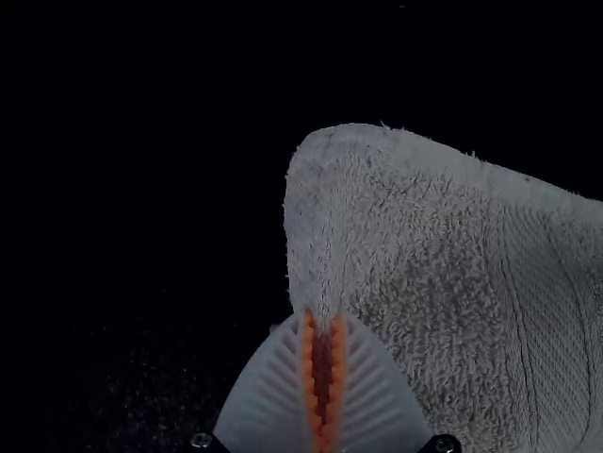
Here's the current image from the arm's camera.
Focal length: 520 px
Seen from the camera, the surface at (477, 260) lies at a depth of 16 cm.
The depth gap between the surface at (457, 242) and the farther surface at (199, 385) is 3 cm.
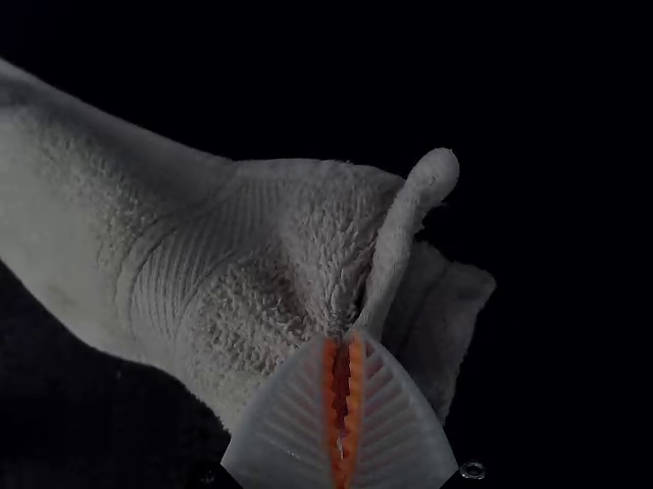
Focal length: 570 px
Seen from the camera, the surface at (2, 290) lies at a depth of 30 cm.
